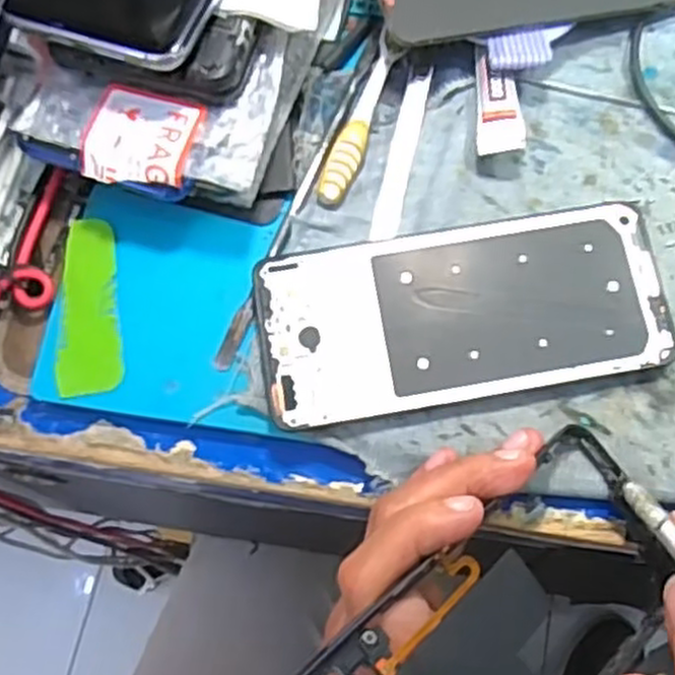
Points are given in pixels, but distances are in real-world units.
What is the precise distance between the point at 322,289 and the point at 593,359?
0.357 feet

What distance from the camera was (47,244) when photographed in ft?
1.11

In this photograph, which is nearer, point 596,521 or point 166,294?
point 596,521

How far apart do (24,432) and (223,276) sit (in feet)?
0.32

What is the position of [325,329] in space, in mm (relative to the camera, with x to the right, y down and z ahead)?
(-4, -3, 305)

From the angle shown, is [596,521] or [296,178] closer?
[596,521]

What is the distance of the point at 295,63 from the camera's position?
1.125 feet

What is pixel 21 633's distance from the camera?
1064 millimetres

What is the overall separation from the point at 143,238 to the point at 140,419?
0.246ft

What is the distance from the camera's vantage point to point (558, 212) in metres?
0.32

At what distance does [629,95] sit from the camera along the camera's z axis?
0.34m

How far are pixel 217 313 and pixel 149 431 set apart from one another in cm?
5.3

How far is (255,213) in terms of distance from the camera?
0.33m

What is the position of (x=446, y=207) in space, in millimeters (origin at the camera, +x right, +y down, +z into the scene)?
(45, -53, 321)

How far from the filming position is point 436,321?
0.30 metres

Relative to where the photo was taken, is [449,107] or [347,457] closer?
[347,457]

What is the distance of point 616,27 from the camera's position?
1.125 feet

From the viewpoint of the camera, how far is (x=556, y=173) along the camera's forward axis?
0.33 metres

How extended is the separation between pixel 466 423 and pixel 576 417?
0.138ft

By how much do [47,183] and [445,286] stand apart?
0.559 ft

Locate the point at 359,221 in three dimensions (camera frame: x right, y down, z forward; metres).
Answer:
(0.010, -0.048, 0.329)
